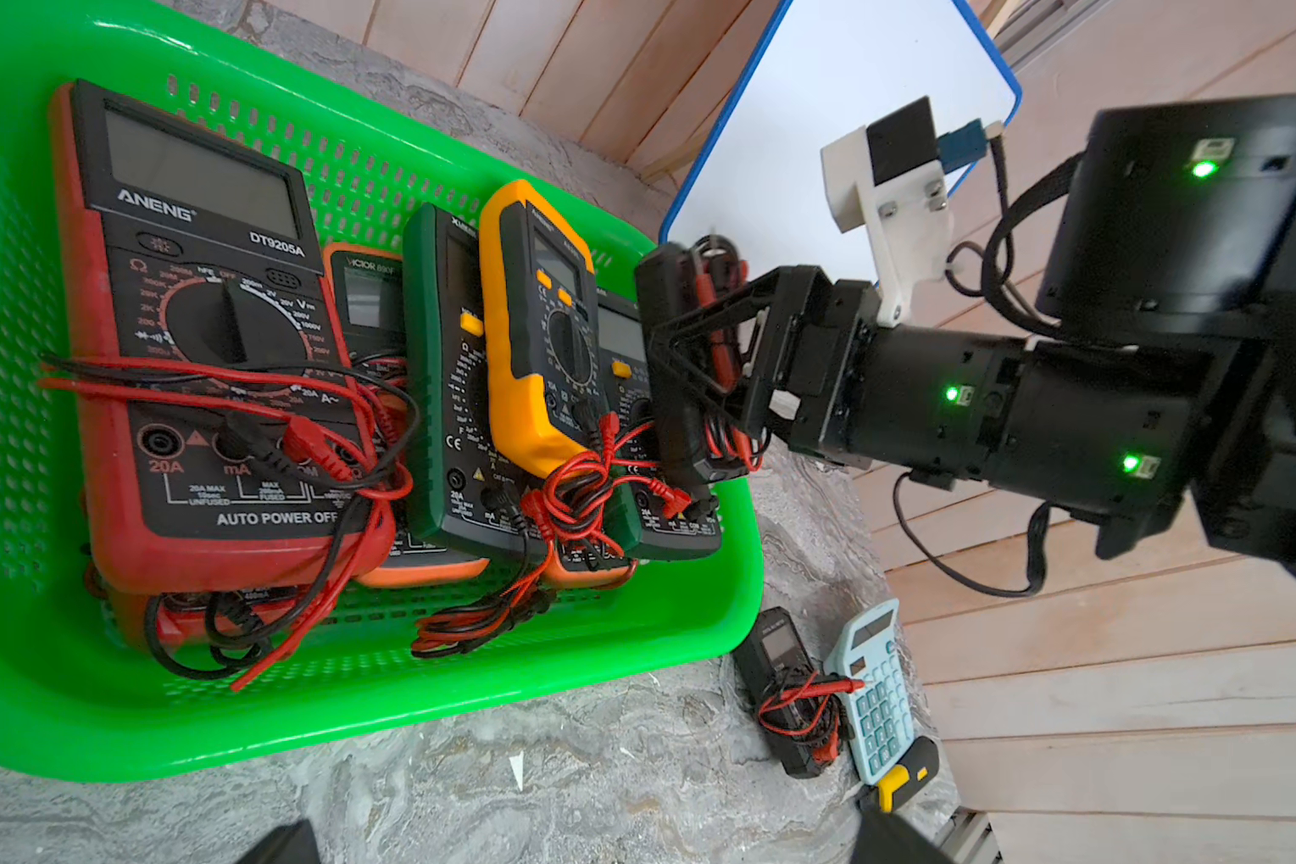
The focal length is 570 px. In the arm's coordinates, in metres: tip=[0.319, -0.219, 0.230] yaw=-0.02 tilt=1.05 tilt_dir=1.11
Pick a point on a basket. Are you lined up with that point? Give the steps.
Basket: pixel (6, 699)
Going straight down, the gripper lands at: (292, 816)
Offset right in the image ≈ -0.093 m
Offset up in the image ≈ 0.028 m
Image right, in the arm's axes = (cos(yaw), sin(yaw)) = (cos(-0.02), sin(-0.02)) = (1.000, -0.020)
Image up, in the arm's axes = (-sin(yaw), cos(yaw)) = (0.020, 1.000)
Move = offset right × image right + offset up × image up = -0.093 × (1.000, -0.020) + 0.028 × (0.020, 1.000) = (-0.092, 0.030) m
New position = tip + move = (0.319, -0.219) + (-0.092, 0.030) = (0.227, -0.189) m
Length of the move = √((-0.092)² + 0.030²) = 0.097 m
Lined up (within 0.02 m)? 0.097 ≥ 0.02, so no
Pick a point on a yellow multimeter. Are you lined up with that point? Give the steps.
Yellow multimeter: pixel (535, 351)
Going straight down, the gripper lands at: (292, 816)
Offset right in the image ≈ 0.039 m
Offset up in the image ≈ 0.175 m
Image right, in the arm's axes = (cos(yaw), sin(yaw)) = (cos(-0.02), sin(-0.02)) = (1.000, -0.020)
Image up, in the arm's axes = (-sin(yaw), cos(yaw)) = (0.020, 1.000)
Move = offset right × image right + offset up × image up = 0.039 × (1.000, -0.020) + 0.175 × (0.020, 1.000) = (0.042, 0.174) m
New position = tip + move = (0.319, -0.219) + (0.042, 0.174) = (0.361, -0.045) m
Length of the move = √(0.042² + 0.174²) = 0.179 m
Lined up (within 0.02 m)? 0.179 ≥ 0.02, so no
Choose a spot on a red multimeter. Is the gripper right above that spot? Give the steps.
Red multimeter: pixel (209, 365)
Going straight down, the gripper lands at: (292, 816)
Offset right in the image ≈ -0.074 m
Offset up in the image ≈ 0.129 m
Image right, in the arm's axes = (cos(yaw), sin(yaw)) = (cos(-0.02), sin(-0.02)) = (1.000, -0.020)
Image up, in the arm's axes = (-sin(yaw), cos(yaw)) = (0.020, 1.000)
Move = offset right × image right + offset up × image up = -0.074 × (1.000, -0.020) + 0.129 × (0.020, 1.000) = (-0.071, 0.130) m
New position = tip + move = (0.319, -0.219) + (-0.071, 0.130) = (0.248, -0.089) m
Length of the move = √((-0.071)² + 0.130²) = 0.148 m
Lined up (within 0.02 m)? 0.148 ≥ 0.02, so no
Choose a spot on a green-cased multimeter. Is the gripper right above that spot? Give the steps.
Green-cased multimeter: pixel (445, 392)
Going straight down, the gripper lands at: (292, 816)
Offset right in the image ≈ 0.013 m
Offset up in the image ≈ 0.163 m
Image right, in the arm's axes = (cos(yaw), sin(yaw)) = (cos(-0.02), sin(-0.02)) = (1.000, -0.020)
Image up, in the arm's axes = (-sin(yaw), cos(yaw)) = (0.020, 1.000)
Move = offset right × image right + offset up × image up = 0.013 × (1.000, -0.020) + 0.163 × (0.020, 1.000) = (0.016, 0.163) m
New position = tip + move = (0.319, -0.219) + (0.016, 0.163) = (0.335, -0.056) m
Length of the move = √(0.016² + 0.163²) = 0.164 m
Lined up (within 0.02 m)? 0.164 ≥ 0.02, so no
